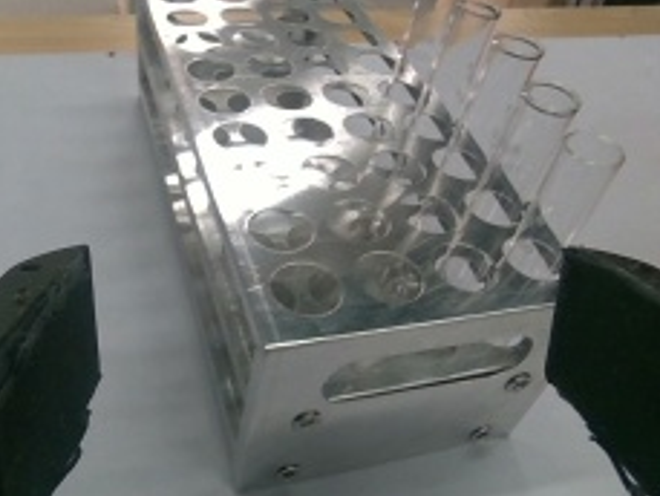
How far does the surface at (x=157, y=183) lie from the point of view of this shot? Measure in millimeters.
Estimated at 301 mm.
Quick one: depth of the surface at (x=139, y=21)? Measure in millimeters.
Depth: 312 mm.
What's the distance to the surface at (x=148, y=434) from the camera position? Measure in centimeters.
The surface at (x=148, y=434) sits about 20.2 cm away.
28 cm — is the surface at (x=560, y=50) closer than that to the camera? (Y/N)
N
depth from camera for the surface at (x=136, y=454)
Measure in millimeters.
Approximately 196 mm.
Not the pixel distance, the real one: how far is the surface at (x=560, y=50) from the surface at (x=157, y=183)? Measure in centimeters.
They're about 34.1 cm apart.
